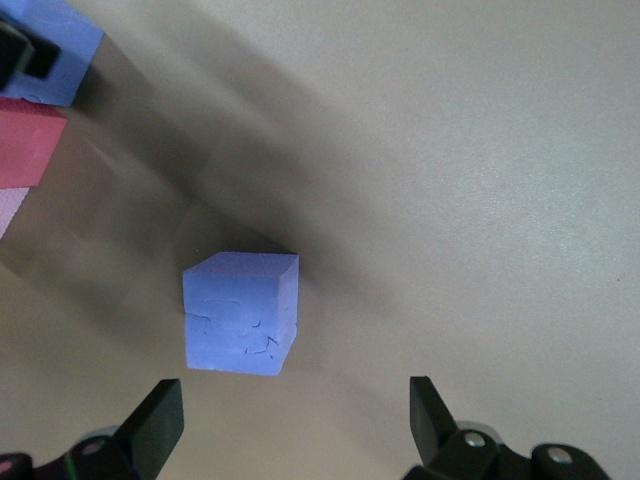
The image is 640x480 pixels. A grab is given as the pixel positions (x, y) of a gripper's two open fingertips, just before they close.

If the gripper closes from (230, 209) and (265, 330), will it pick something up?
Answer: No

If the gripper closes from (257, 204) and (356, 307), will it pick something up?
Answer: No

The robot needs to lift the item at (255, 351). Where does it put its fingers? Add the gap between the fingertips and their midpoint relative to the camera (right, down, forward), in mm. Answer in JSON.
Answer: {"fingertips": [[202, 253], [292, 355]], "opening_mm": 90, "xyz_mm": [-49, 42, 256]}

